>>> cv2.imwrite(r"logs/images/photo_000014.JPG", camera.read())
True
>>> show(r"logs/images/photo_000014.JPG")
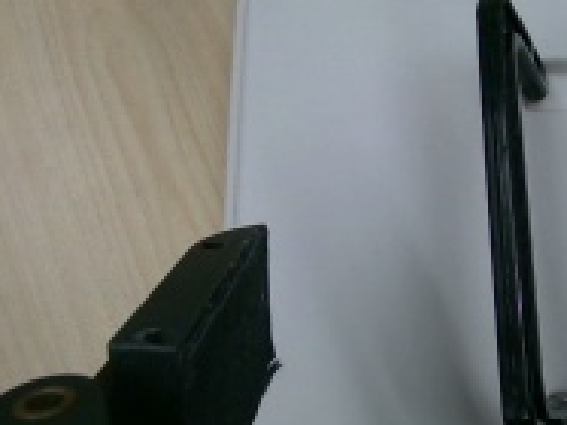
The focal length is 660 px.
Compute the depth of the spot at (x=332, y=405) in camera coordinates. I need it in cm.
Looking through the camera, the spot at (x=332, y=405) is about 17.7 centimetres away.

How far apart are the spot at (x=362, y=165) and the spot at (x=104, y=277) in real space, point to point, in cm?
The real-world distance between the spot at (x=362, y=165) and the spot at (x=104, y=277) is approximately 9.0 centimetres.

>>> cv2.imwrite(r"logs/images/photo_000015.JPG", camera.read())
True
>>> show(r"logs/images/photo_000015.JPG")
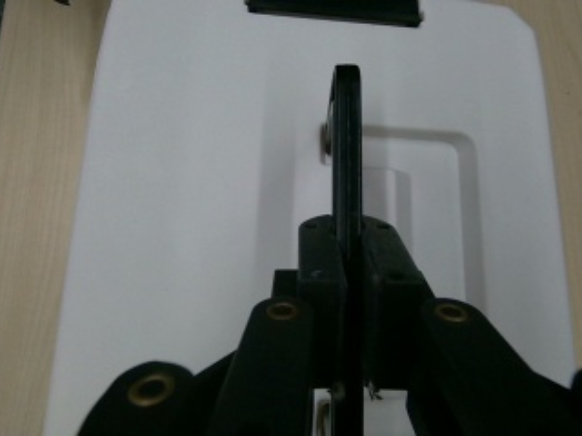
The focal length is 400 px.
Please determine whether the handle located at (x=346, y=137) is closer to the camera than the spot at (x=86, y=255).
yes

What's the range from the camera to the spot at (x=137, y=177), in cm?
The spot at (x=137, y=177) sits 13.9 centimetres from the camera.

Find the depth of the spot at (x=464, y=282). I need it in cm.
Seen from the camera, the spot at (x=464, y=282) lies at a depth of 15.1 centimetres.

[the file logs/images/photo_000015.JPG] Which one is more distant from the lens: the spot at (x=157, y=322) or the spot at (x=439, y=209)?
Given the spot at (x=157, y=322) and the spot at (x=439, y=209), the farther one from the lens is the spot at (x=439, y=209).

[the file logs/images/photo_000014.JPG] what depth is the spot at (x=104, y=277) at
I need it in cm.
The z-distance from the camera to the spot at (x=104, y=277) is 21.9 centimetres.

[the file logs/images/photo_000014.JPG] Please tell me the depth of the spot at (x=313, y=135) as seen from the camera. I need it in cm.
The distance between the lens and the spot at (x=313, y=135) is 19.8 centimetres.

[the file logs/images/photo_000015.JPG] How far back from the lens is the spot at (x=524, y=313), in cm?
By my estimate, the spot at (x=524, y=313) is 14.0 centimetres from the camera.

